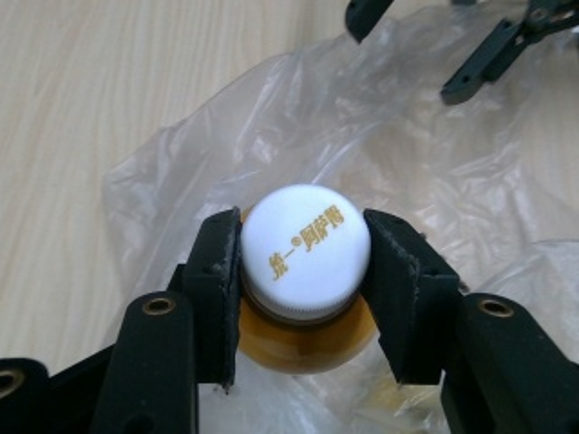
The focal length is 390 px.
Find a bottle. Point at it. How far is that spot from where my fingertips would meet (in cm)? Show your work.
Where the fingertips would meet: pixel (301, 243), depth ~ 11.4 cm
Bottle: pixel (306, 322), depth ~ 9.6 cm
Ahead = object depth - fingertip depth = 9.6 - 11.4 = -1.8 cm
Right of the fingertips ~ 0.0 cm
Down from the fingertips ~ 1.8 cm
Total distance = sqrt(ahead**2 + right**2 + down**2) = sqrt((-1.8)**2 + 0.0**2 + 1.8**2) = 2.5 cm
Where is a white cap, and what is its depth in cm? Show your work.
Pixel: (306, 241)
Opposite edges: (305, 185), (305, 320)
Size in pixels = 320 - 185 = 135 px
Physical size ~ 3.2 cm
Distance from the camera = focal length * physical size / size in pixels = 390 * 3.2 / 135 = 9.2 cm
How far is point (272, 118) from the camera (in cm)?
28.0
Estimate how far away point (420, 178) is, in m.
0.27
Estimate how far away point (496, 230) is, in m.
0.25
